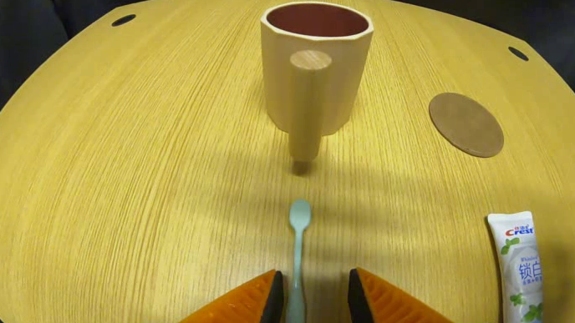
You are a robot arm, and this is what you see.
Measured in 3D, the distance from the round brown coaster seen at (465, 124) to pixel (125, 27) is 539 mm.
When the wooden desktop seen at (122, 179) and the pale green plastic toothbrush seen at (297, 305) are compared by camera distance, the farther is the wooden desktop.
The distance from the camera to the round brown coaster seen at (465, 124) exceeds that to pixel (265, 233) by 51 mm.
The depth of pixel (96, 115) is 226 mm.
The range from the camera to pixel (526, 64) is 318 mm.
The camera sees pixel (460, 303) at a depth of 122 mm.
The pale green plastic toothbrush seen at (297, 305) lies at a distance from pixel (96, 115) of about 272 mm.
